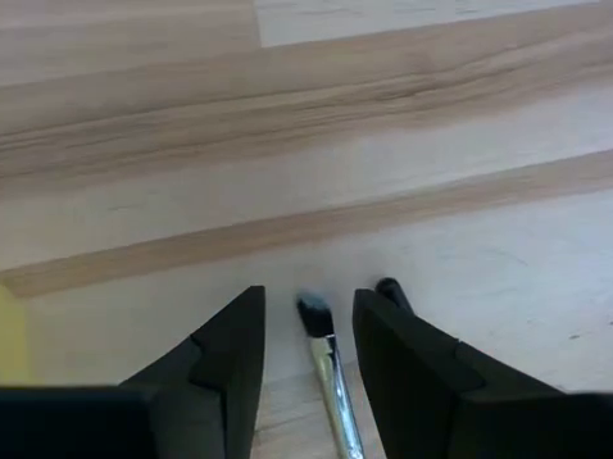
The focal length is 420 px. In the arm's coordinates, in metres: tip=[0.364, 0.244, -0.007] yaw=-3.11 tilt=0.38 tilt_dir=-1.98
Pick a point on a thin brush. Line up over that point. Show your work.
Thin brush: pixel (325, 366)
Spot straight below the gripper: (307, 301)
Offset right in the picture ≈ 0.005 m
Offset up in the picture ≈ -0.018 m
Picture right, in the arm's axes = (cos(yaw), sin(yaw)) = (cos(-3.11), sin(-3.11)) = (-1.000, -0.032)
Picture up, in the arm's axes = (-sin(yaw), cos(yaw)) = (0.032, -1.000)
Move = offset right × picture right + offset up × picture up = 0.005 × (-1.000, -0.032) + (-0.018) × (0.032, -1.000) = (-0.006, 0.018) m
New position = tip + move = (0.364, 0.244) + (-0.006, 0.018) = (0.358, 0.262) m
Distance to move = √((-0.006)² + 0.018²) = 0.019 m
Already lined up (within 0.02 m)? 0.019 < 0.02, so yes
